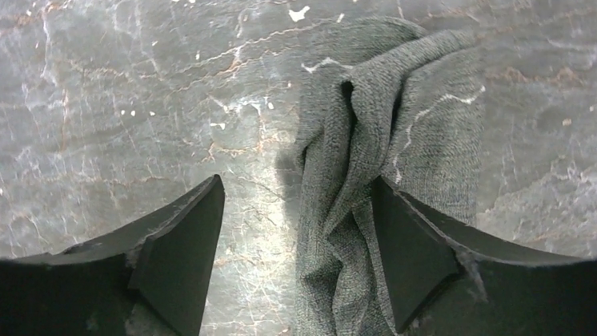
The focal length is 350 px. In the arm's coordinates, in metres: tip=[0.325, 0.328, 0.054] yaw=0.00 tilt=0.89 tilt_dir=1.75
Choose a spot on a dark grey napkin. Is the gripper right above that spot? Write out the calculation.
Dark grey napkin: at (390, 105)
Going straight down, the gripper lands at: (304, 179)
Gap right in the picture: about 0.039 m
Gap up in the picture: about 0.033 m
Picture right, in the arm's axes = (cos(yaw), sin(yaw)) = (cos(0.00), sin(0.00)) = (1.000, 0.000)
Picture up, in the arm's axes = (-sin(yaw), cos(yaw)) = (0.000, 1.000)
Move = gap right * picture right + gap up * picture up = 0.039 * (1.000, 0.000) + 0.033 * (0.000, 1.000) = (0.039, 0.033) m
New position = tip + move = (0.325, 0.328) + (0.039, 0.033) = (0.364, 0.361) m
Length of the move = sqrt(0.039^2 + 0.033^2) = 0.051 m
Lined up (within 0.02 m)? 0.051 >= 0.02, so no
